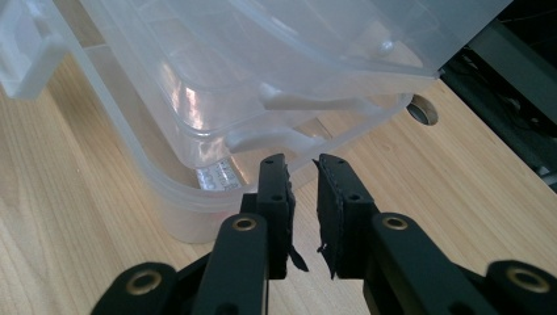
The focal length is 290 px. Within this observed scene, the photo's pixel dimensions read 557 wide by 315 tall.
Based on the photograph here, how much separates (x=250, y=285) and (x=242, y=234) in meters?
0.016

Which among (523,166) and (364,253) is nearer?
(364,253)

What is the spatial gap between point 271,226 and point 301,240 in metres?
0.158

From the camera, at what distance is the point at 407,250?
0.059 metres

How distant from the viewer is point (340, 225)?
77 millimetres

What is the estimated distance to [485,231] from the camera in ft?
0.953

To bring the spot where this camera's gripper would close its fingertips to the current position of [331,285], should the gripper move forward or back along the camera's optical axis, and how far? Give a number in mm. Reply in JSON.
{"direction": "forward", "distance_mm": 104}

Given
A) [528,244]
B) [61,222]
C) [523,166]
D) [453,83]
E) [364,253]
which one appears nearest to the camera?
[364,253]

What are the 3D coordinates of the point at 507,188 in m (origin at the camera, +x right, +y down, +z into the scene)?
(0.271, 0.036, 0.334)

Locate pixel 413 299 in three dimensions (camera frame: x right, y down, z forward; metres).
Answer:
(0.023, 0.024, 0.048)

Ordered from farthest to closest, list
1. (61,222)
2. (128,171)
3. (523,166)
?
1. (523,166)
2. (128,171)
3. (61,222)

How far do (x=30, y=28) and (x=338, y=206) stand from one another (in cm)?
18.7

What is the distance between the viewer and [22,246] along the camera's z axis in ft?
0.563

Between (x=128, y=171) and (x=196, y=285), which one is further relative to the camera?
(x=128, y=171)

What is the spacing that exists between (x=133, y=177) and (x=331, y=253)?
0.583 ft

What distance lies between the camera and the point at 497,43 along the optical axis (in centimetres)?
129.5

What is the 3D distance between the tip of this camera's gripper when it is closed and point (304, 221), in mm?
132

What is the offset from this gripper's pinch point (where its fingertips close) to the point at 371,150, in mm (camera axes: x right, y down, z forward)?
(88, -14, 185)

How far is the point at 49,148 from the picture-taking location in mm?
203

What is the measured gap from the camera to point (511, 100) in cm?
166.9

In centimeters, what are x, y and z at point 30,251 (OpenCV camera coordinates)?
(-14.9, 5.7, 17.2)

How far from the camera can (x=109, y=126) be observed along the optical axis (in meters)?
0.224

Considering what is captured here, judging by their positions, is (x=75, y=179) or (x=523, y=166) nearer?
(x=75, y=179)

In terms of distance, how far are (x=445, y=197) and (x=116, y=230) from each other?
303 mm

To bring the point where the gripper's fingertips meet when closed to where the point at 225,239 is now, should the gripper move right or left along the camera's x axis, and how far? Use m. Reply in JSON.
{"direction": "left", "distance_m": 0.021}

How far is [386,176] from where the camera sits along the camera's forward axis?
28.6 cm

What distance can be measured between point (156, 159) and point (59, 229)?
0.077m
